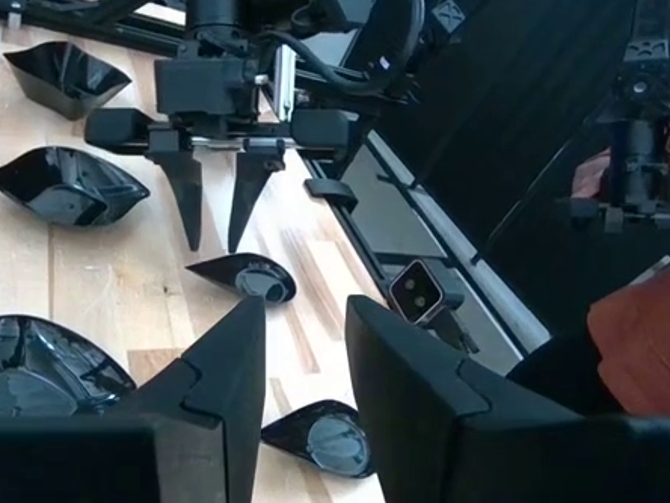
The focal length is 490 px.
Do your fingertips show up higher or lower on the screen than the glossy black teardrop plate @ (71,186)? Lower
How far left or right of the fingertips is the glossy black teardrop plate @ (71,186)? Left: 15.1 centimeters
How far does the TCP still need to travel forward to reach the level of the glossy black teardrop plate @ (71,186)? 24.7 centimeters
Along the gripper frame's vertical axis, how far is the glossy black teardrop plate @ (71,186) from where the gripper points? Down: 3.2 centimeters
